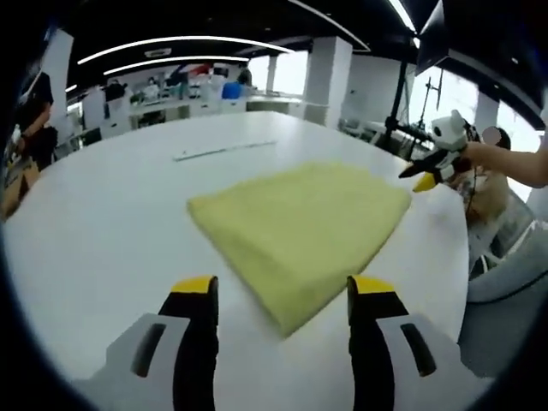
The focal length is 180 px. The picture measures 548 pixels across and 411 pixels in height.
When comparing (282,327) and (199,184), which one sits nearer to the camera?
(282,327)

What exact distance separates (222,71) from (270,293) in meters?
5.708

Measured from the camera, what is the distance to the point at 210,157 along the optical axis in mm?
382

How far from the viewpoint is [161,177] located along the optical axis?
28.9 cm

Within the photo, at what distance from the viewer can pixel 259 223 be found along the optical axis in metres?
0.216

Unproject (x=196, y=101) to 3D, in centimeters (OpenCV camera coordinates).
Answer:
(-106.9, -126.0, 185.3)

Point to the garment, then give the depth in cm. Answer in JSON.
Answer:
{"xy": [300, 231], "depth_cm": 21.6}

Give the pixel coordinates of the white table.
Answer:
(103,214)

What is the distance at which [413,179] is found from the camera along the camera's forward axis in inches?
17.47

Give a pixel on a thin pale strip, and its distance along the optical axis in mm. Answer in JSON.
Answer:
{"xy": [224, 151], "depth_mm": 419}

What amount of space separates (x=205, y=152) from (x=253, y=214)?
0.262 meters

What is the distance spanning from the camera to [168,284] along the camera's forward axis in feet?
0.438

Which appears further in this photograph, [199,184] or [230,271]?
[199,184]

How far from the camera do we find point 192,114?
1831mm

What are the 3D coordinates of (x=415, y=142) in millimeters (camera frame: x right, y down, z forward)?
(1332, -590, 1380)

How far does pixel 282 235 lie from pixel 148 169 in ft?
1.052

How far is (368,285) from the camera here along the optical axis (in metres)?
0.090

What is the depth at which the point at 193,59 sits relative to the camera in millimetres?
4110

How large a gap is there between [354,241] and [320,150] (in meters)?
0.353

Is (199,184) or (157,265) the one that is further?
(199,184)
